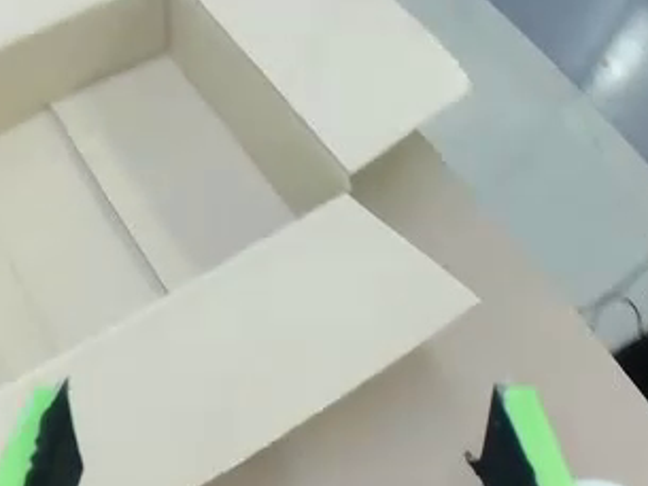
1. Compute the depth of point (x=366, y=264) in camera coordinates. A rough figure will do.
0.46 m
2. What's the camera depth reading for point (x=181, y=304)? A rough figure will do.
0.45 m
3. Estimate how far from the lens point (x=66, y=219) is. A rough figure will do.
0.58 m
4. Does point (x=88, y=47) lie beyond 0.4 m of the camera? Reply YES or NO.
YES
5. Work out how far point (x=126, y=211) is from the camera's viewpoint. A rough figure will do.
0.59 m
6. Depth of point (x=239, y=200) from the viewer? A rough figure will do.
0.61 m
